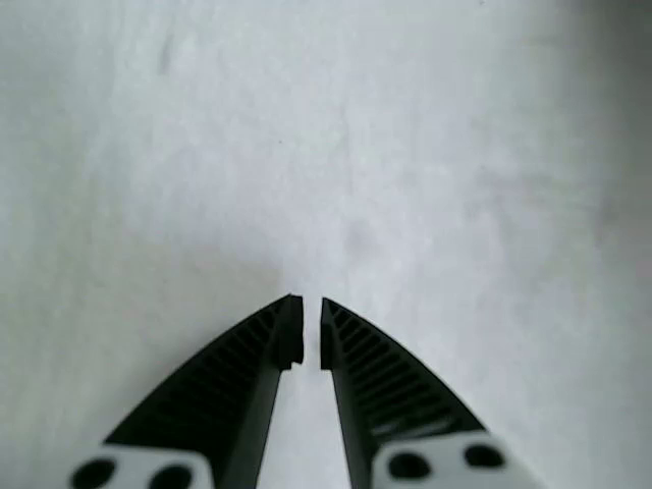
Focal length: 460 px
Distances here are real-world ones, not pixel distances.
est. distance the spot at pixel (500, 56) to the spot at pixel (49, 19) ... 19 centimeters
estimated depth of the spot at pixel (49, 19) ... 18 centimeters
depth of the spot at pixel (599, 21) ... 23 centimeters
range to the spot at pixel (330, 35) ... 20 centimeters
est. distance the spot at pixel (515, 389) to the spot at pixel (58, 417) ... 18 centimeters
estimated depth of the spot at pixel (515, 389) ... 20 centimeters
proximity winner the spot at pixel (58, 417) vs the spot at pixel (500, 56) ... the spot at pixel (58, 417)
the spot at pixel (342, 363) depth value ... 11 centimeters
